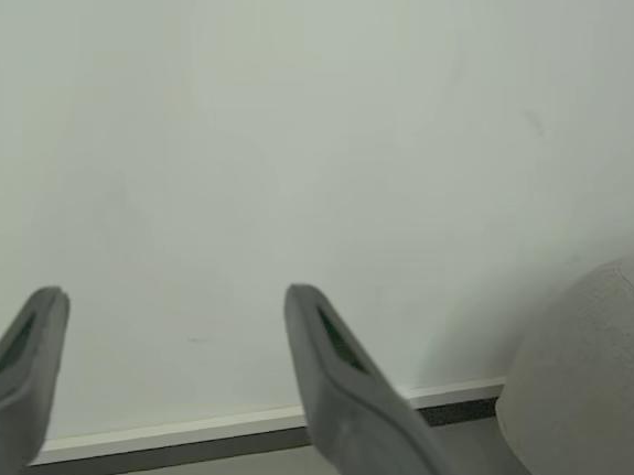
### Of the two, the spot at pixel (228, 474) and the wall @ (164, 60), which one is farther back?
The spot at pixel (228, 474)

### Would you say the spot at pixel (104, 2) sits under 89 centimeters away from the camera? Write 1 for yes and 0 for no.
1

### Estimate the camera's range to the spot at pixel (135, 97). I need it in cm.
44.8 centimeters

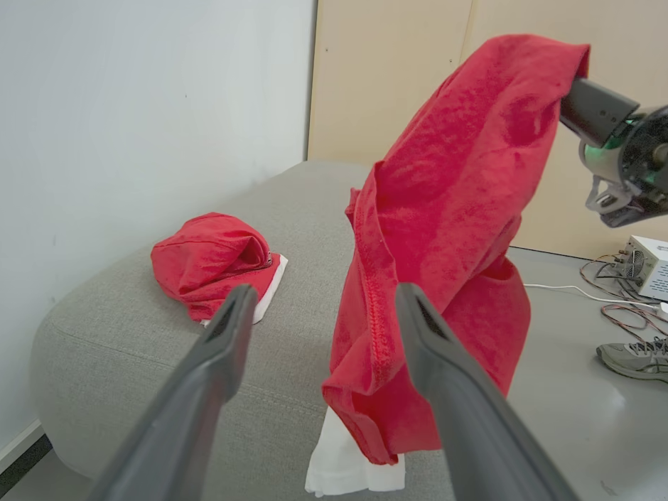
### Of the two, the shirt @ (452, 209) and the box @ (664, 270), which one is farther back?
The box

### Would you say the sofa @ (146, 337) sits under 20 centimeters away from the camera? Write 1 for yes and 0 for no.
0

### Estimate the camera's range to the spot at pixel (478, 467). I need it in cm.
6.0 centimeters

